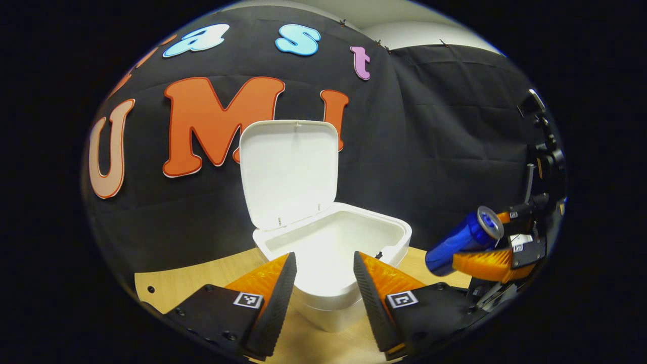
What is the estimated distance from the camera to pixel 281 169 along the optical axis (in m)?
0.24

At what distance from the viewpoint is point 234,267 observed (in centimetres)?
42.3

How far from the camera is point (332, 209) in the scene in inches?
13.15

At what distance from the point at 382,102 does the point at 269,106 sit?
605 mm

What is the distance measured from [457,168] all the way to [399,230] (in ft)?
1.97

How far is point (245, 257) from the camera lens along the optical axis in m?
0.48

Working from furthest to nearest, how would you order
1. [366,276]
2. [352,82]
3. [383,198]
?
[383,198], [352,82], [366,276]

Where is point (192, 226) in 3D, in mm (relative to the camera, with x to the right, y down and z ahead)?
(-385, 139, 345)

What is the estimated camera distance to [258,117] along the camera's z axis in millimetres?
388

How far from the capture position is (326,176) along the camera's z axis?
0.30 metres

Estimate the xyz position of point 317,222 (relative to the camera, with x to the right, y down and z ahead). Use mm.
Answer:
(-12, 82, 306)

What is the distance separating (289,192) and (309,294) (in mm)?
179

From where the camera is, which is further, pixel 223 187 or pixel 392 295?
pixel 223 187

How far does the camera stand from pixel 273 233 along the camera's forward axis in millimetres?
249

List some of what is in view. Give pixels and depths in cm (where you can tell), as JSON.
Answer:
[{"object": "white desktop bin", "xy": [333, 242], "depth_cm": 36.2}, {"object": "light wooden table", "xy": [197, 278]}]

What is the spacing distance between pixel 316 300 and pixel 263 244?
12.0 cm

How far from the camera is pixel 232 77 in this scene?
28.8cm

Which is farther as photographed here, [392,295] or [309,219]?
[309,219]
